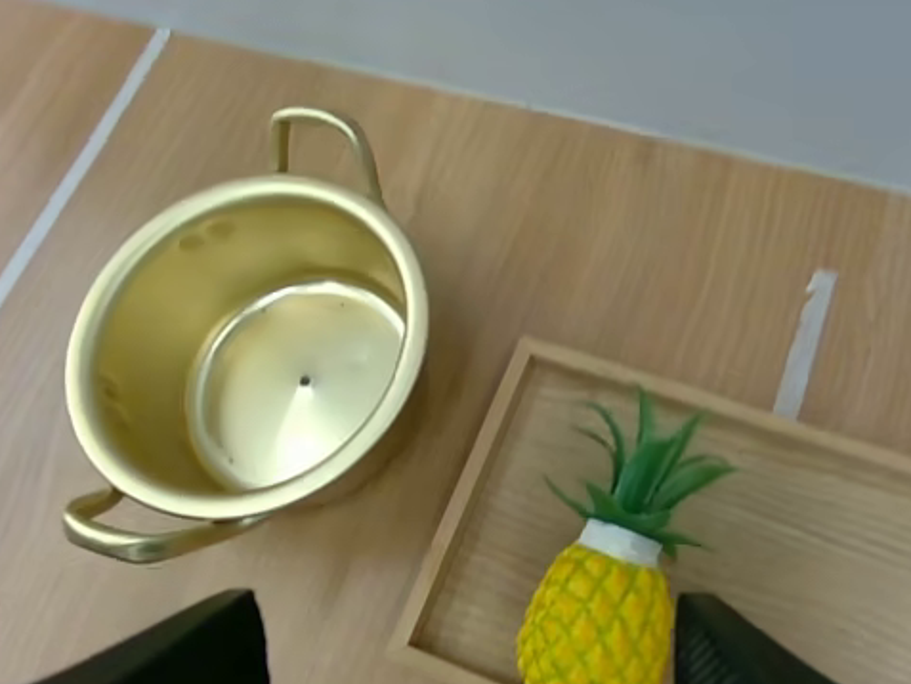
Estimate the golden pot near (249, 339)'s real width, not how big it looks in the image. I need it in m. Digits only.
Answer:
0.164
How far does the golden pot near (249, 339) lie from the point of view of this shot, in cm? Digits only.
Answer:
39.8
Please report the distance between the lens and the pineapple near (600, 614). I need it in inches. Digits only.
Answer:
10.8
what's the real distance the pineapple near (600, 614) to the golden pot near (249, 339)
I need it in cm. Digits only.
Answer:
24.8
